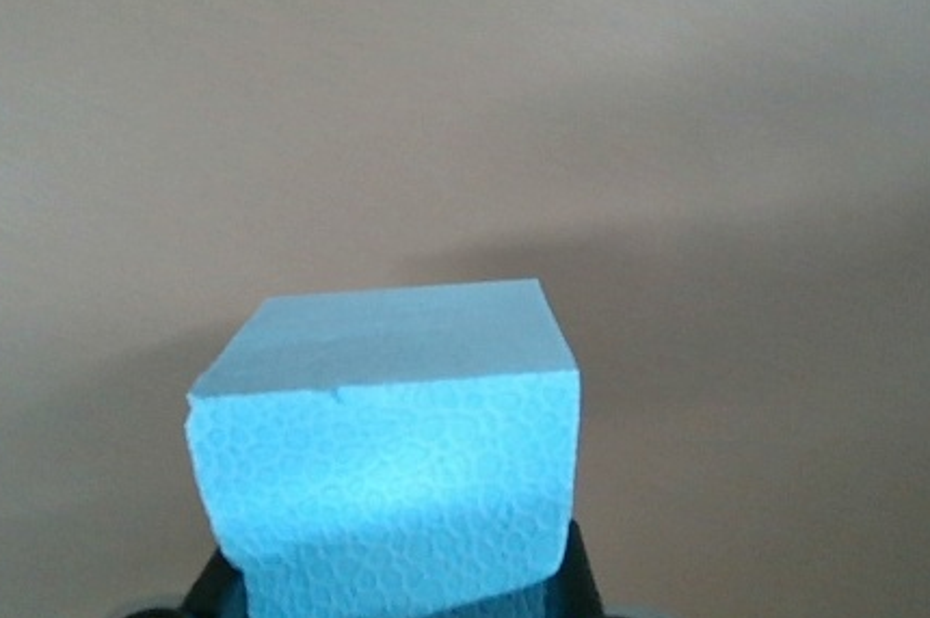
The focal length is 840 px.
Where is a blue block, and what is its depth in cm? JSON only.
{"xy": [381, 435], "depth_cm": 12.6}
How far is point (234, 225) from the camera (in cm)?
24.3
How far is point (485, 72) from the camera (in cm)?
24.3
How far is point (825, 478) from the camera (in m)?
0.268
